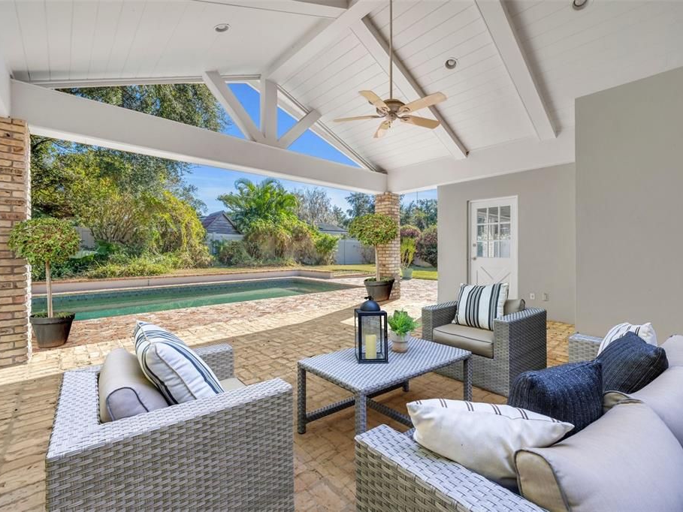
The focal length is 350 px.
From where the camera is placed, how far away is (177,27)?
3.43 m

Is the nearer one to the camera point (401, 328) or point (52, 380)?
point (401, 328)

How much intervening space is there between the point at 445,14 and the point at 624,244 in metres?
3.04

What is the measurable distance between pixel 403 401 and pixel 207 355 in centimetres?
146

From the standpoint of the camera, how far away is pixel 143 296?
371 inches

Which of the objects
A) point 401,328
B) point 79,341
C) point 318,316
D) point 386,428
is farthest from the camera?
point 318,316

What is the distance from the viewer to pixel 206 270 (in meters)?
12.7

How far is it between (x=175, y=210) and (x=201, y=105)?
3631 millimetres

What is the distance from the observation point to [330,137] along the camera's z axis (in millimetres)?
6881

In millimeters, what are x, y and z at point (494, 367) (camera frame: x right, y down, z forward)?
(1179, 861, 2696)

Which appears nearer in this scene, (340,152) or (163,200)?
(340,152)

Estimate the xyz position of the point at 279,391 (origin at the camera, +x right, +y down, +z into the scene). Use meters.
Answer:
(-0.24, 0.54, 1.41)

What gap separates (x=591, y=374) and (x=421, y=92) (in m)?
4.70

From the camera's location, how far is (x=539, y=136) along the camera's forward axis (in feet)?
16.8

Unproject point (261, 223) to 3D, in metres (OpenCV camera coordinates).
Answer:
(-3.25, -1.34, 14.63)

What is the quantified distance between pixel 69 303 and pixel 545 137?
10.5 metres

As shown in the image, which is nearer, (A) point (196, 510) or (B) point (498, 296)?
(A) point (196, 510)

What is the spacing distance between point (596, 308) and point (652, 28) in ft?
9.16

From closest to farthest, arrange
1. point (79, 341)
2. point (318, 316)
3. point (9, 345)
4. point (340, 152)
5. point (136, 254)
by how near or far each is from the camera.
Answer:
point (9, 345) → point (79, 341) → point (318, 316) → point (340, 152) → point (136, 254)

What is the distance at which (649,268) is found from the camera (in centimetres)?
337

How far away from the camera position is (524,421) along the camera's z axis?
0.90m

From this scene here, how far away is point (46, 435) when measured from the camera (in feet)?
7.47

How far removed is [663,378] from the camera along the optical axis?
47.4 inches
